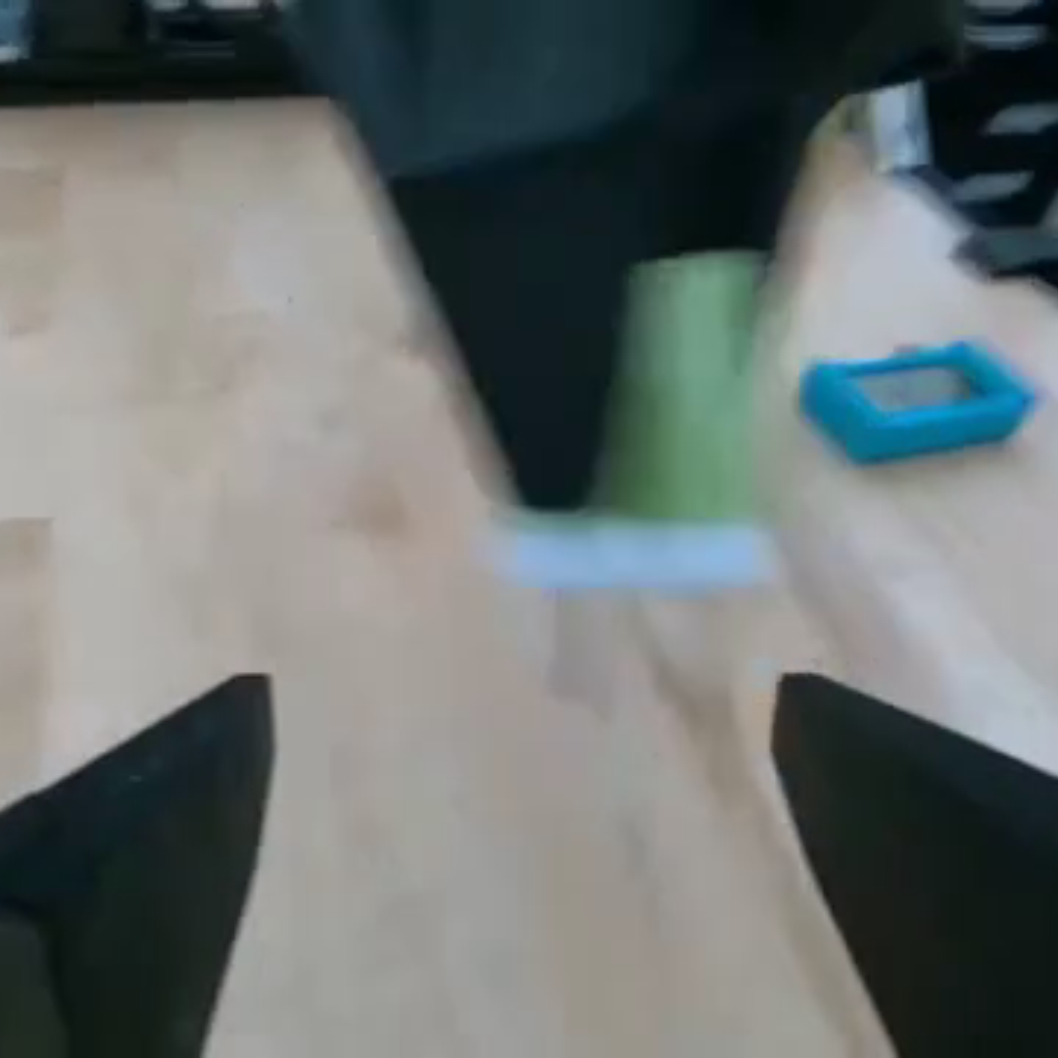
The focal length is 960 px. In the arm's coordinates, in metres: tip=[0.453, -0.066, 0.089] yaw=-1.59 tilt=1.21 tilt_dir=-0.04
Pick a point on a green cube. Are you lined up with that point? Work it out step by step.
Green cube: at (689, 418)
Where the gripper would land if it went straight down: (518, 705)
Error right in the image ≈ 0.015 m
Error up in the image ≈ 0.011 m
Image right, in the arm's axes = (cos(yaw), sin(yaw)) = (cos(-1.59), sin(-1.59)) = (-0.019, -1.000)
Image up, in the arm's axes = (-sin(yaw), cos(yaw)) = (1.000, -0.019)
Move = error right · image right + error up · image up = 0.015 · (-0.019, -1.000) + 0.011 · (1.000, -0.019) = (0.011, -0.015) m
Goal = tip + move = (0.453, -0.066) + (0.011, -0.015) = (0.464, -0.081) m
Distance to move = √(0.011² + (-0.015)²) = 0.019 m
Lined up (within 0.02 m)? 0.019 < 0.02, so yes
